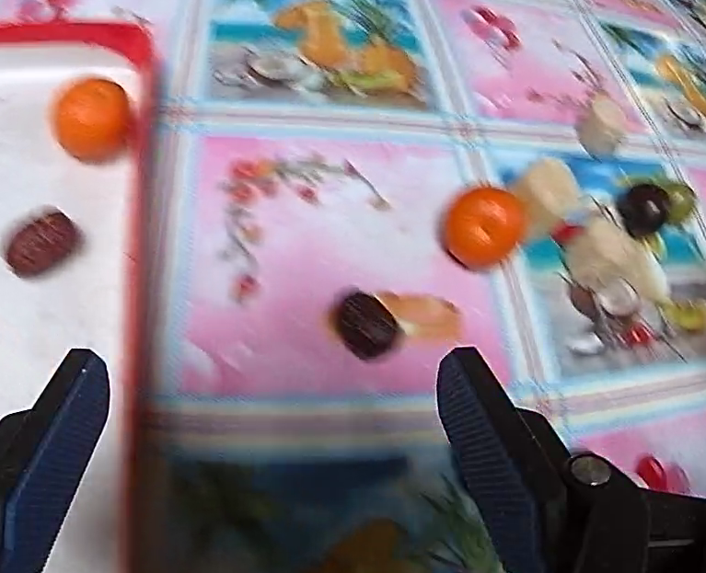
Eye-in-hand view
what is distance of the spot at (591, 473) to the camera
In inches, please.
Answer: about 3.1 inches
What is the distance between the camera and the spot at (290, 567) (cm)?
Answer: about 16.5 centimetres
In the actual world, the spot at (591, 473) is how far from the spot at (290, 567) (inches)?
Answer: about 4.7 inches
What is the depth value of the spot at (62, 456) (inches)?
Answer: about 3.3 inches
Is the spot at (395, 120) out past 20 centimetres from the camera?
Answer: yep
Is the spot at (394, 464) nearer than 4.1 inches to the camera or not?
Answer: nope
